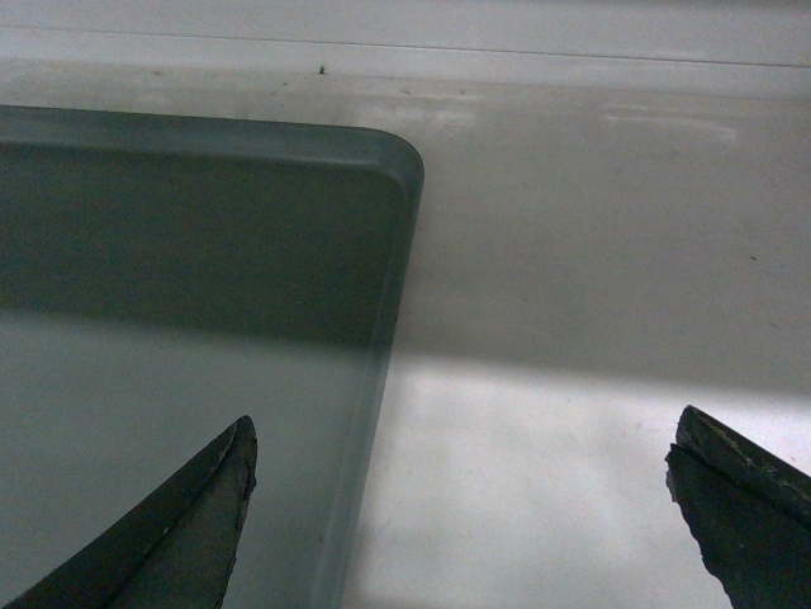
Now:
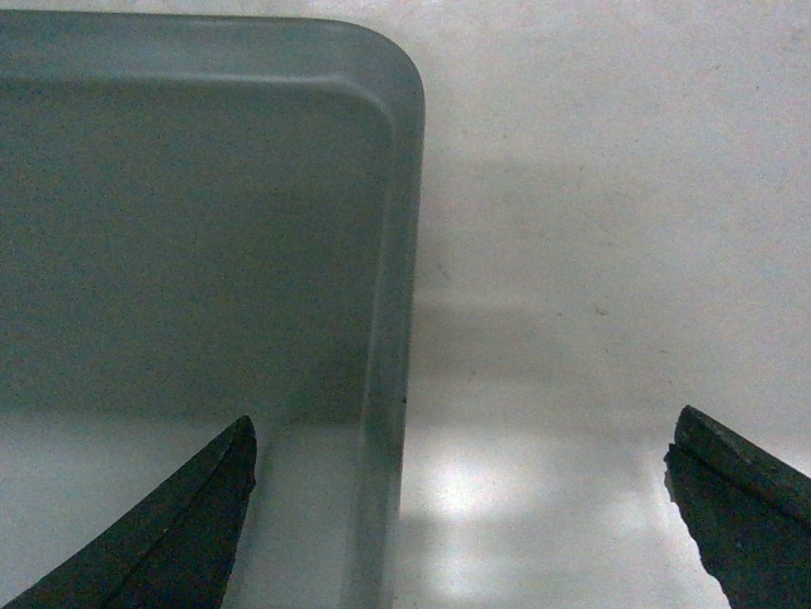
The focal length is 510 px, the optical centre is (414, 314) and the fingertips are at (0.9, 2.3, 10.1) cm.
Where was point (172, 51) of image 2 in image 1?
[275, 142]
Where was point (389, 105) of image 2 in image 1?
[403, 179]
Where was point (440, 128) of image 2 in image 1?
[434, 194]
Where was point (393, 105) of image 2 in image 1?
[405, 180]
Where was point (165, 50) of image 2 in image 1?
[270, 141]
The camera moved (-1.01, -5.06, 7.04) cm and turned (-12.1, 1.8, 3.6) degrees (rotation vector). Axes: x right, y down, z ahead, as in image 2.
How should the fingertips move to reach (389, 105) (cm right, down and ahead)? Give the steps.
In image 1: (403, 179)
Lens distortion: small
With the camera's turn undone = (403, 179) rotated by (12.1, -1.8, -3.6) degrees = (373, 56)
Shift in y = 56 − 105 = -49 px
Pixels from centre = 56 − 314 = -258 px
Depth = (focal length × move down − pixels from centre × move ahead) ÷ shift = (510 × (-5.06) − (-258) × 7.04) ÷ (-49) = (-2580.6 − (-1816.32)) ÷ (-49) = -764.28 ÷ (-49) = 15.6 cm
Right of the camera = (x − centre x) × depth ÷ focal length = (389 − 414) × 15.6 ÷ 510 = -0.8 cm
Down from the camera = (y − centre y) × depth ÷ focal length = (105 − 314) × 15.6 ÷ 510 = -6.4 cm
From the fingertips = (right, down, depth) − fingertips = (-0.8, -6.4, 15.6) − (0.9, 2.3, 10.1) = (-1.7, -8.7, 5.5) cm
Would closing now pinch that exact spot? no
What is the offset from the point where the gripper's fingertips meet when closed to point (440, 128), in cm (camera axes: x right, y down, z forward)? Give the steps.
In image 1: (434, 194)
Lens distortion: small
With the camera's turn undone = (434, 194) rotated by (12.1, -1.8, -3.6) degrees = (407, 72)
Shift in y = 72 − 128 = -56 px
Pixels from centre = 72 − 314 = -242 px
Depth = (focal length × move down − pixels from centre × move ahead) ÷ shift = (510 × (-5.06) − (-242) × 7.04) ÷ (-56) = (-2580.6 − (-1703.68)) ÷ (-56) = -876.92 ÷ (-56) = 15.7 cm
Right of the camera = (x − centre x) × depth ÷ focal length = (440 − 414) × 15.7 ÷ 510 = 0.8 cm
Down from the camera = (y − centre y) × depth ÷ focal length = (128 − 314) × 15.7 ÷ 510 = -5.7 cm
From the fingertips = (right, down, depth) − fingertips = (0.8, -5.7, 15.7) − (0.9, 2.3, 10.1) = (-0.1, -8.0, 5.6) cm
Would closing now pinch that exact spot? no
